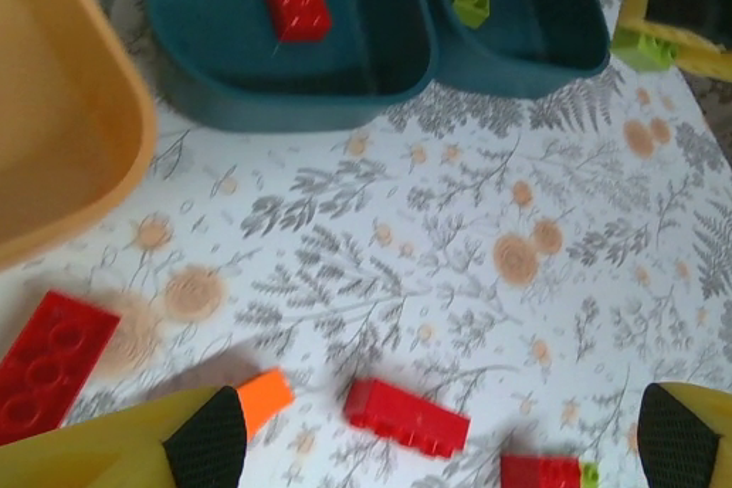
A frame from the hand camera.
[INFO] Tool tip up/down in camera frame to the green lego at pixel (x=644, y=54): Up.
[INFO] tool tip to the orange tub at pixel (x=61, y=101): 28.3 cm.
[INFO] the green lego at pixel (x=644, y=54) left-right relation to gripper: Right.
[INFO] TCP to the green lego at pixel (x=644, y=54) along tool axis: 22.9 cm.
